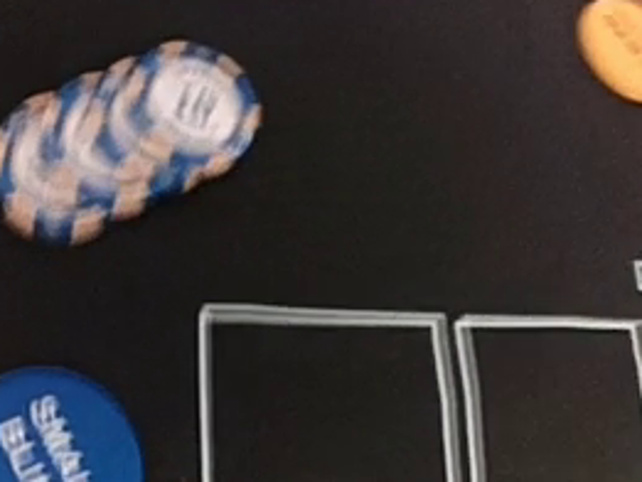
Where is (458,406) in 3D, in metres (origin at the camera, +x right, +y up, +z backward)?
(0.040, -0.048, -0.239)

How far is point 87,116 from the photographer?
0.225 m

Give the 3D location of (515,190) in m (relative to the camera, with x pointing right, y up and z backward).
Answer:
(0.064, 0.017, -0.273)

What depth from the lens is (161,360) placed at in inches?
8.49

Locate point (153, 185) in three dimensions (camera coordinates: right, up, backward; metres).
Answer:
(-0.046, 0.015, -0.226)

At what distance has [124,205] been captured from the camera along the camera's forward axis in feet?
0.729

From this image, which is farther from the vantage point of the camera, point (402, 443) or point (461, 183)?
point (461, 183)

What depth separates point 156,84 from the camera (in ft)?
0.767

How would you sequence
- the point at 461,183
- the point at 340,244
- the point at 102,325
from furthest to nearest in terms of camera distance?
the point at 461,183, the point at 340,244, the point at 102,325

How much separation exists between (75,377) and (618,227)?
0.621ft

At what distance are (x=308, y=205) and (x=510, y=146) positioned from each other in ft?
0.258

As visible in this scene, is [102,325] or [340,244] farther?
[340,244]

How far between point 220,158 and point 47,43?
62mm

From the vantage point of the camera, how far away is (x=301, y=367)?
22.8 cm

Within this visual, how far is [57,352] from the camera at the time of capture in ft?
0.679

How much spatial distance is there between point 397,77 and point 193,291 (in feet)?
0.335

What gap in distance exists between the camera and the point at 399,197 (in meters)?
0.257

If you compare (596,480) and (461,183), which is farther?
(461,183)

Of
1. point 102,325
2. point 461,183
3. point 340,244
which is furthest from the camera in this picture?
point 461,183

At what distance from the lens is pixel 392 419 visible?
0.231m

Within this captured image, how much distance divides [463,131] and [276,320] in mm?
94

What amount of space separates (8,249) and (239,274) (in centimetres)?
6.4

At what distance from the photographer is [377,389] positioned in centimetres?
23.3
